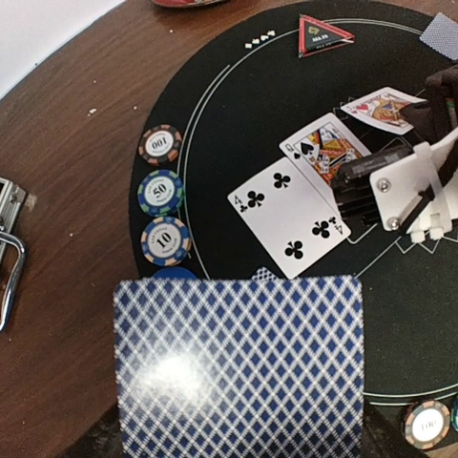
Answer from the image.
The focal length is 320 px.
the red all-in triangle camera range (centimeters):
28.9
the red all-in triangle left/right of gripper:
right
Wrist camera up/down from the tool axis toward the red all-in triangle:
up
